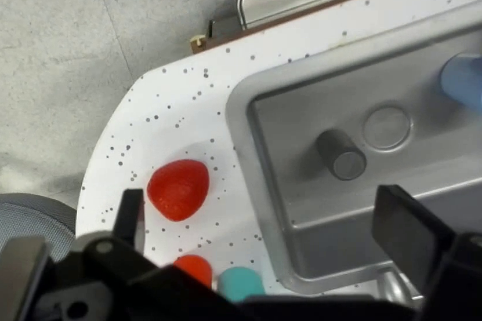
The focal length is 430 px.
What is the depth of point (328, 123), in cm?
38.0
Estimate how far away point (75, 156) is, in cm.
96.4
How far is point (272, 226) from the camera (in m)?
0.337
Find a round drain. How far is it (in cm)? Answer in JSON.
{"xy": [386, 130], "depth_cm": 37.8}
